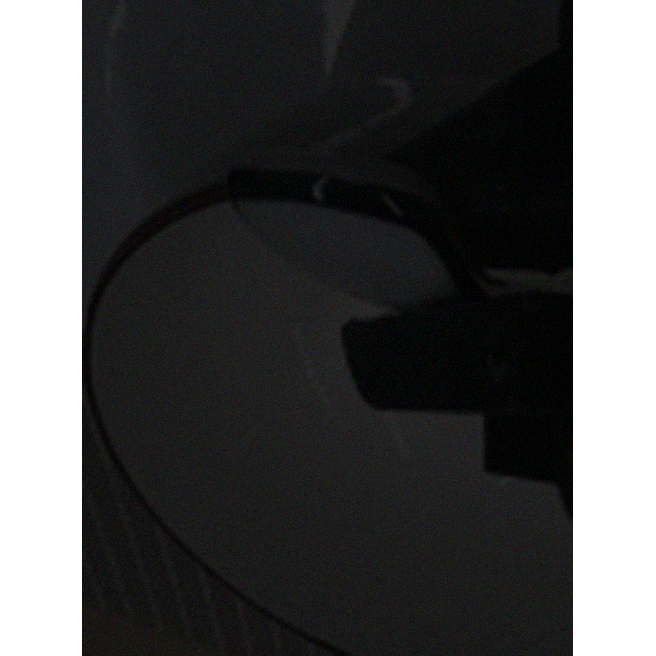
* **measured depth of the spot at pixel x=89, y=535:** 35.9 cm.
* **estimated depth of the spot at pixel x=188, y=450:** 18.7 cm.
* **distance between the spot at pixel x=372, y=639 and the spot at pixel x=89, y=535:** 18.8 cm.
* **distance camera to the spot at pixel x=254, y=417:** 19.3 cm.
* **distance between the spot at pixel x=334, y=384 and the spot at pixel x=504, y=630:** 5.7 cm.
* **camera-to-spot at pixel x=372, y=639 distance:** 19.6 cm.
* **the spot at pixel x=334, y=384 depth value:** 19.8 cm.
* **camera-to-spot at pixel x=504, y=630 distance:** 18.9 cm.
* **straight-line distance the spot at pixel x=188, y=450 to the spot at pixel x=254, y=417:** 1.4 cm.
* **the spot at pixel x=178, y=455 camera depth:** 18.6 cm.
